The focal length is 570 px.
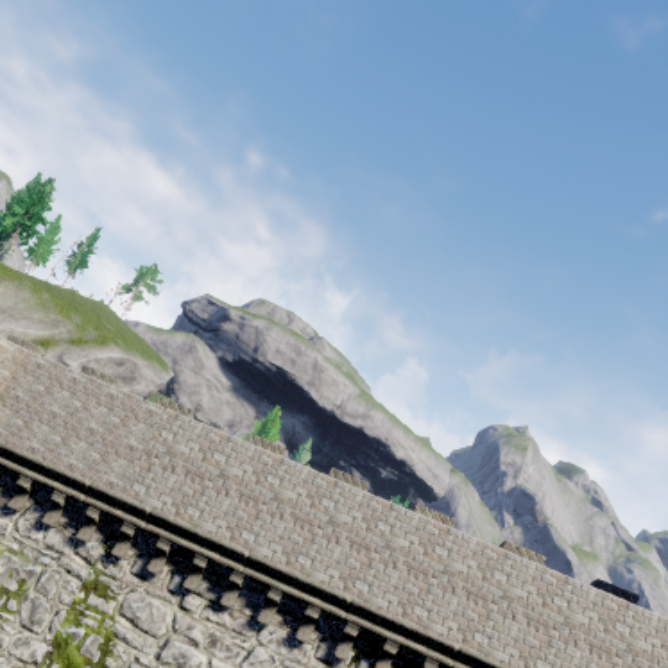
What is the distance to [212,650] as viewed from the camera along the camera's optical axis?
13.0 m

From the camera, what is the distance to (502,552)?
44.6 feet

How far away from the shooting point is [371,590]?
13.2m

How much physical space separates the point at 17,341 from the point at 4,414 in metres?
6.45

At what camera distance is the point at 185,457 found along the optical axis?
14440 mm

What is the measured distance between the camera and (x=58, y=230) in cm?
6522

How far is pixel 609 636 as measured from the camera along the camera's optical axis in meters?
12.8

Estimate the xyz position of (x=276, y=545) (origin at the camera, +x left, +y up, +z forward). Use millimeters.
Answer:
(1420, -5229, 13569)

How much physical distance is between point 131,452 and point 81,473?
133 cm

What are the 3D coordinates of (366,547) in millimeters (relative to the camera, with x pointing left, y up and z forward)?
(-772, -5277, 13586)

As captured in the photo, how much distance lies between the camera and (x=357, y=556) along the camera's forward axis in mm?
13495

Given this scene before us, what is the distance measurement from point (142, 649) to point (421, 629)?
666 cm

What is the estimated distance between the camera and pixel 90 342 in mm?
55571

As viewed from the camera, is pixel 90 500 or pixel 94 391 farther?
pixel 94 391

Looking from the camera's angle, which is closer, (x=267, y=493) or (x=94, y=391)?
(x=267, y=493)

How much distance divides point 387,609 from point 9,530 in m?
9.69

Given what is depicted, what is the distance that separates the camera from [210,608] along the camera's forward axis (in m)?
13.4

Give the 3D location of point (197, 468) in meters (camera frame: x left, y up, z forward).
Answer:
(3.49, -3.50, 14.33)

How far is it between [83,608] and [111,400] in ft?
17.0

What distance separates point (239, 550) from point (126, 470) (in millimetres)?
3578
